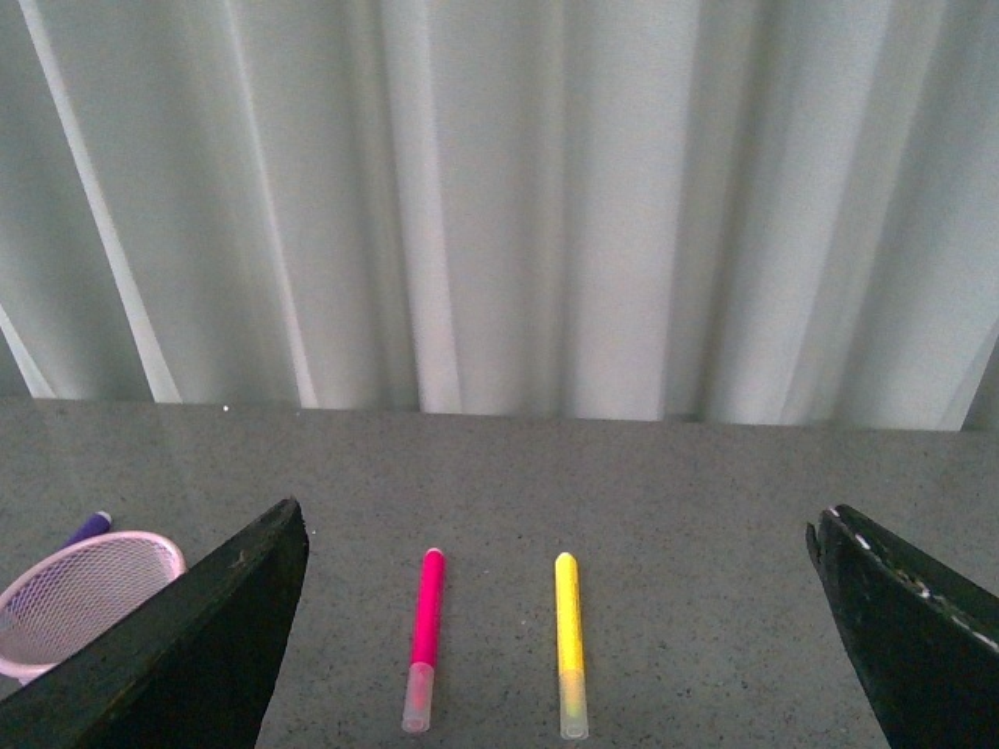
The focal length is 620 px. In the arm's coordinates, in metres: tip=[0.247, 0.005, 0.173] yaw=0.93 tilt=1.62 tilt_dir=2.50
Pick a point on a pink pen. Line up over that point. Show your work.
Pink pen: pixel (431, 584)
Where the gripper would land: below the image
Gap right in the image ≈ -0.064 m
Gap up in the image ≈ 0.248 m
Image right, in the arm's axes = (cos(yaw), sin(yaw)) = (cos(0.93), sin(0.93)) = (0.598, 0.802)
Image up, in the arm's axes = (-sin(yaw), cos(yaw)) = (-0.802, 0.598)
Move = gap right * image right + gap up * image up = -0.064 * (0.598, 0.802) + 0.248 * (-0.802, 0.598) = (-0.237, 0.097) m
New position = tip + move = (0.247, 0.005) + (-0.237, 0.097) = (0.010, 0.102) m
Length of the move = sqrt((-0.237)^2 + 0.097^2) = 0.256 m
Lined up to begin with (within 0.02 m)? 0.256 >= 0.02, so no
